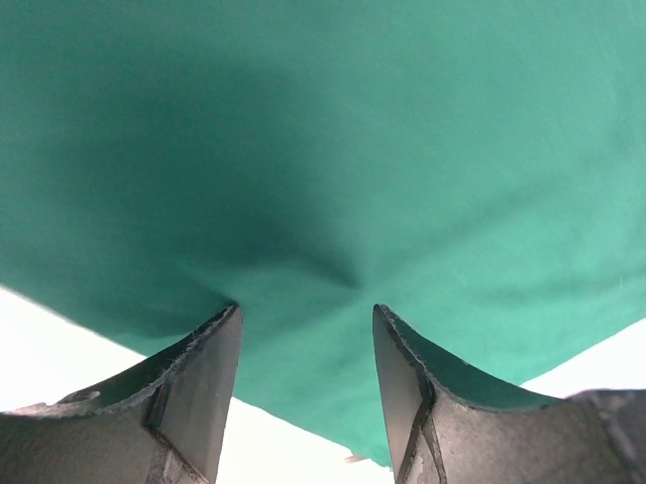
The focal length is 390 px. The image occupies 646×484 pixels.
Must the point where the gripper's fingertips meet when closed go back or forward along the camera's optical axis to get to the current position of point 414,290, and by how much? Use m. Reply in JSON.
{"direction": "forward", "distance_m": 0.036}

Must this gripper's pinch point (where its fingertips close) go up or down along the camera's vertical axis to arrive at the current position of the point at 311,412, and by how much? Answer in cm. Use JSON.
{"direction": "down", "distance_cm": 7.9}

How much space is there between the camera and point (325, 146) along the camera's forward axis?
11.1 centimetres

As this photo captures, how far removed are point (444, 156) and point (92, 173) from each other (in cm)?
10.2

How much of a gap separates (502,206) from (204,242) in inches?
4.63

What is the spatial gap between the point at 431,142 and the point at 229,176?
63 mm

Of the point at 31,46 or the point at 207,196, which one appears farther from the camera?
the point at 207,196

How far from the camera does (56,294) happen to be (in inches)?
4.46

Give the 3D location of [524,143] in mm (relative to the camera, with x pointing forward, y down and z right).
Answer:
(139, -36, 69)

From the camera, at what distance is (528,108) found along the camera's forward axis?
127mm

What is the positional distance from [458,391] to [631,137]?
0.150 meters

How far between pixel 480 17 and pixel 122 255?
116mm

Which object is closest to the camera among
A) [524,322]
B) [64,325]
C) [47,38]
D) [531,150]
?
[47,38]

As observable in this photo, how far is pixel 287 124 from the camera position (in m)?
0.102

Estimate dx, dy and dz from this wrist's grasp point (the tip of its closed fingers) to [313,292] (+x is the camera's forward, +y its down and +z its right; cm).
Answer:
(0.8, -0.6, 0.2)

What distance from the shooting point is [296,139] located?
106 millimetres

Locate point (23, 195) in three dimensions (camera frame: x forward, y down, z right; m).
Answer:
(0.090, -0.012, -0.071)

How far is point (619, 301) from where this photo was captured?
30.5 cm

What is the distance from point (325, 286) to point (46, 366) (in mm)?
102

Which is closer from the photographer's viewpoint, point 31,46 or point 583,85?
point 31,46

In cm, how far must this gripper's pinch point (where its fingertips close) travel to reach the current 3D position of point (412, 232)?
5.0

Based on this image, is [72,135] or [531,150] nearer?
[72,135]

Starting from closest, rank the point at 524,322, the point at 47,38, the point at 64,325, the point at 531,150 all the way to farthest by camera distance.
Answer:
1. the point at 47,38
2. the point at 64,325
3. the point at 531,150
4. the point at 524,322

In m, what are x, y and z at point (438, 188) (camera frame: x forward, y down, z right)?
(0.139, -0.020, 0.039)

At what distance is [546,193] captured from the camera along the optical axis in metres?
0.166

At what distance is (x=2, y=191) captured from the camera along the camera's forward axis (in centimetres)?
8.8

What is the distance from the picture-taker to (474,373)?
83 millimetres
